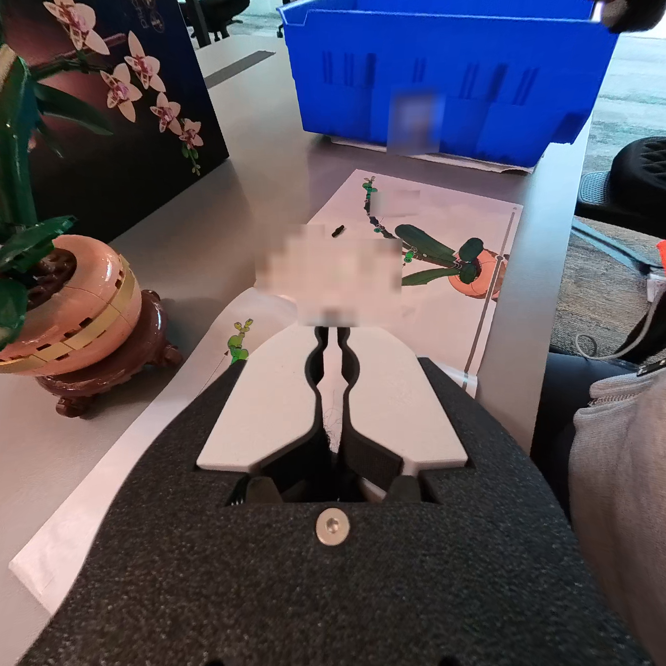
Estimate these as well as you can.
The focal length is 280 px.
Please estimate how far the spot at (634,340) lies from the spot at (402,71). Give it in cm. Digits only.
46.1
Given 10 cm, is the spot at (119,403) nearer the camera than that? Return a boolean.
false
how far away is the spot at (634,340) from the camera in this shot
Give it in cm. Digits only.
39.4
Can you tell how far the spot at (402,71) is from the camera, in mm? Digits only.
262
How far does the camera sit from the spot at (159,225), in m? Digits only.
0.277
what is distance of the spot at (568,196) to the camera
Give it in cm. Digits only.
27.1
